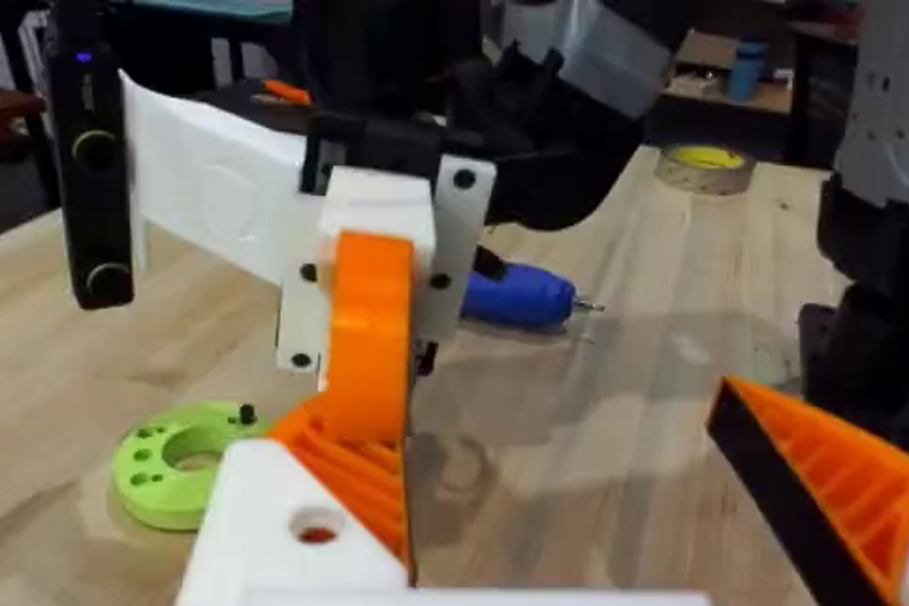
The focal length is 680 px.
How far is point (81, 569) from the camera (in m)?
0.338
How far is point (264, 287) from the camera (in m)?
0.582
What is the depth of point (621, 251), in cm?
64.7
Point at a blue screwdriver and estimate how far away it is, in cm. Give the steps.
Location: (531, 300)
Edge pixels: (529, 327), (539, 268)
Span in the image = √((539 − 529)² + (327 − 268)²) = 60 px
True span ≈ 4.5 cm
Depth = focal length × true span ÷ span in the image = 680 × 4.5 ÷ 60 = 51.0 cm
